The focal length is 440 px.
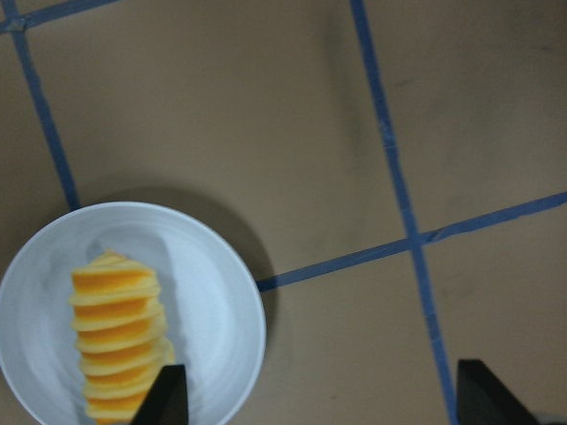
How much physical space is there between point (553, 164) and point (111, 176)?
340mm

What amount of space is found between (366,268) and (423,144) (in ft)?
0.347

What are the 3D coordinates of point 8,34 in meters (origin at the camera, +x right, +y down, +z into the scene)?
(-0.200, -0.129, 0.322)

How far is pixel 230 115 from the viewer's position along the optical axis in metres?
0.334

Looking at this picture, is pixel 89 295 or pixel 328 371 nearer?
pixel 89 295

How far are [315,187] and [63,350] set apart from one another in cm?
24.0

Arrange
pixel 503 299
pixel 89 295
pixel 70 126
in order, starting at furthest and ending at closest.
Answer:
pixel 503 299 → pixel 70 126 → pixel 89 295

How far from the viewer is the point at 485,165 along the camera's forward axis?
343 mm

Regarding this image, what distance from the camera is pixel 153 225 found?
33.7 centimetres

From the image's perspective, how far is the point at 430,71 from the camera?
33.2 centimetres

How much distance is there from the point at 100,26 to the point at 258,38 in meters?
0.114

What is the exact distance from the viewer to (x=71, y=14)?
321 millimetres

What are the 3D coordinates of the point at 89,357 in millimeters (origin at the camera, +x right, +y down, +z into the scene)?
(-136, 102, 313)

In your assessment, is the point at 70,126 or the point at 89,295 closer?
the point at 89,295

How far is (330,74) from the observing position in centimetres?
33.1

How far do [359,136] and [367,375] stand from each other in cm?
19.5

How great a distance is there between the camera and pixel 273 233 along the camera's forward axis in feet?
1.142

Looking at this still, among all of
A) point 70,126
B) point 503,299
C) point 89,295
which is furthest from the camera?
point 503,299

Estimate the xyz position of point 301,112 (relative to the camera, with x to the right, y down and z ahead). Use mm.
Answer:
(14, -75, 334)

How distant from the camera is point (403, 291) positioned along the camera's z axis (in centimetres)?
35.6

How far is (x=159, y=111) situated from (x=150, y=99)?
0.010 metres

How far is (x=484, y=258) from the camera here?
353mm

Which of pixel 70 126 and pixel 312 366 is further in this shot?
pixel 312 366
